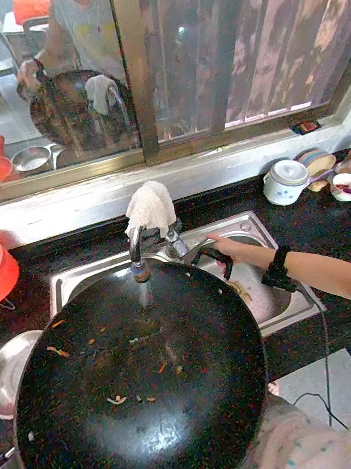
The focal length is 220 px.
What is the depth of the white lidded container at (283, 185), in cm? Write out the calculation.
Endpoints: (263, 183), (309, 183)
Physical span ≈ 17.1 cm
Apparent span = 309 − 263 = 46 px
Depth = focal length × physical span ÷ apparent span = 220 × 17.1 ÷ 46 = 81.8 cm
